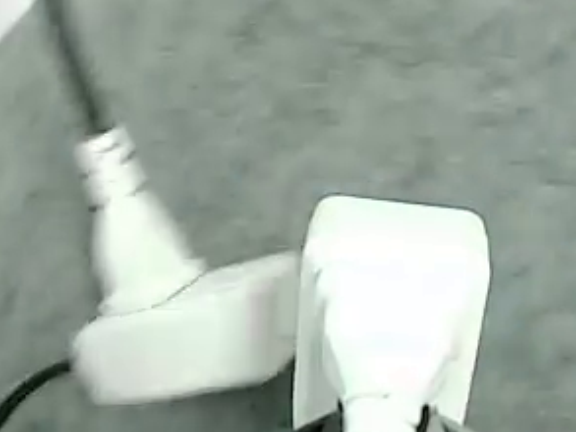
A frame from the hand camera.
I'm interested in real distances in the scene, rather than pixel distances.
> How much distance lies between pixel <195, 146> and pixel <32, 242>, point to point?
50 mm.
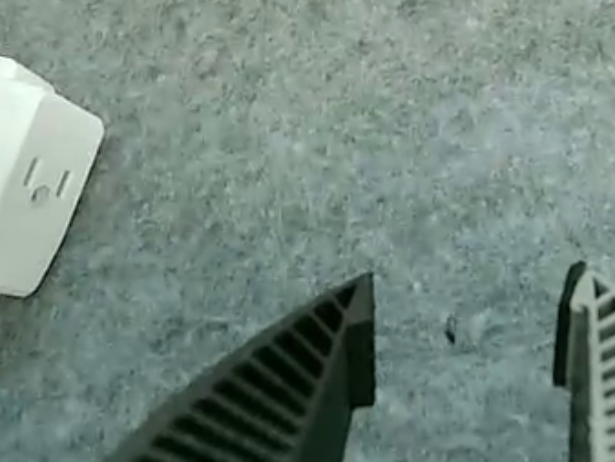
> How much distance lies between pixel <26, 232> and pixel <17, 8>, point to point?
69 mm.
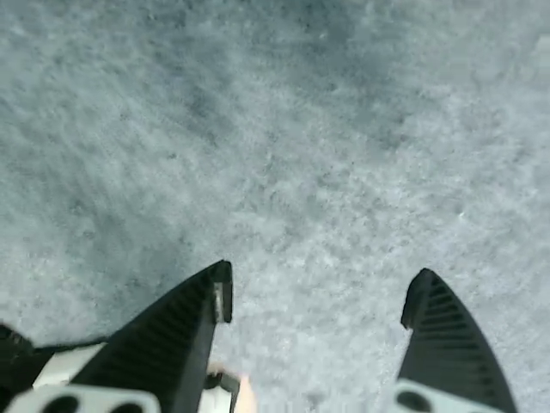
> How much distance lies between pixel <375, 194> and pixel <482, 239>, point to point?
52 mm.
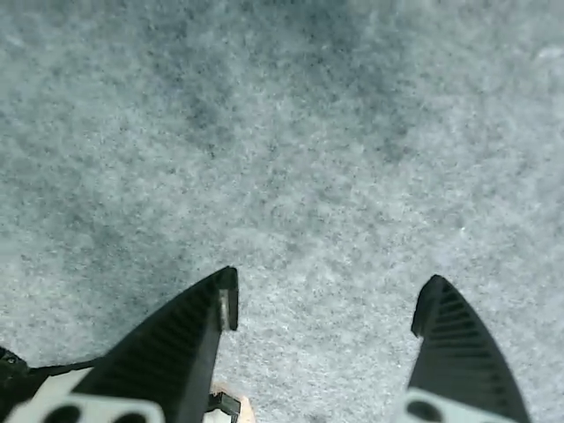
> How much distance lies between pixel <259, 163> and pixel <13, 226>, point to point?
105 mm.
